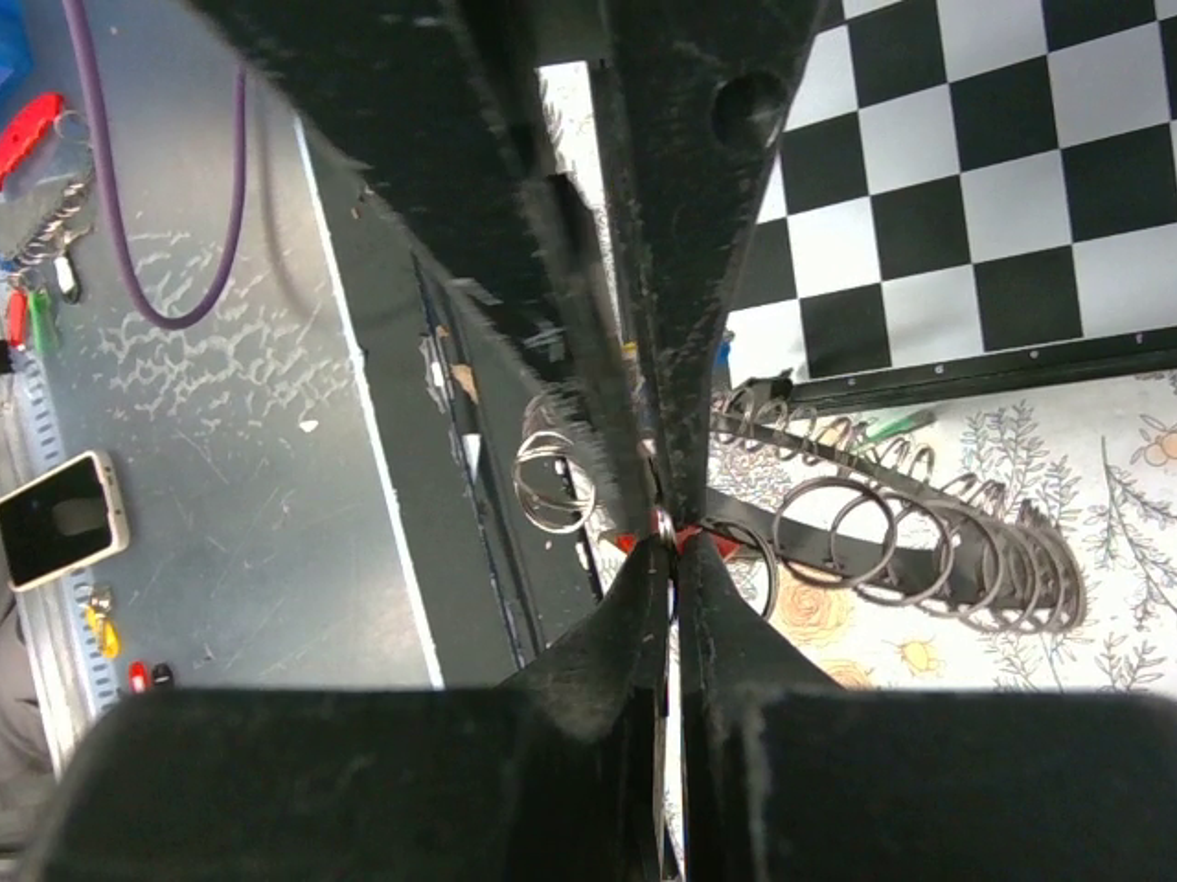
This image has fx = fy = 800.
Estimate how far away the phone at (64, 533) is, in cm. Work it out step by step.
Actual size ≈ 8.2 cm
Edge pixels: (42, 477), (79, 569)
Size in pixels = sqrt((79 - 42)^2 + (569 - 477)^2) = 99 px
Depth = focal length * actual size / size in pixels = 800 * 8.2 / 99 = 66.3 cm
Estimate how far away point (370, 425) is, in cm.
47.9
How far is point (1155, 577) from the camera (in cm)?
30.7
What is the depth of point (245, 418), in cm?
52.9
